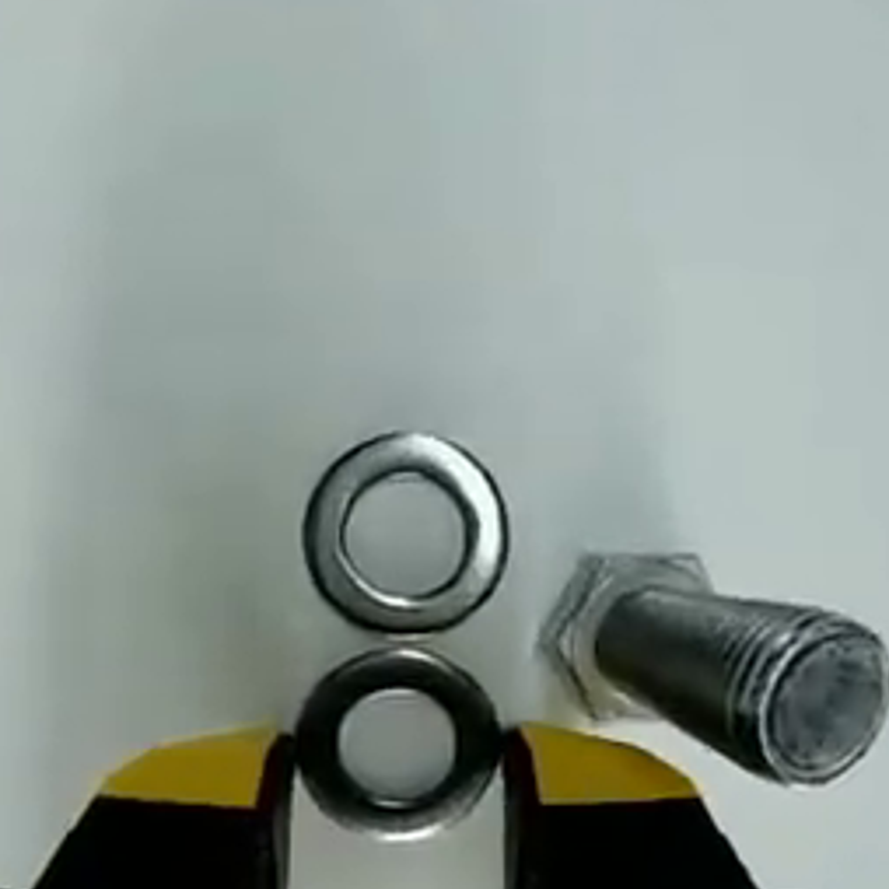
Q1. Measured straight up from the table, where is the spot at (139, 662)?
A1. It's 0.0 centimetres up.

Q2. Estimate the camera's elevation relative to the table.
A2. The camera is at 13.3 centimetres.

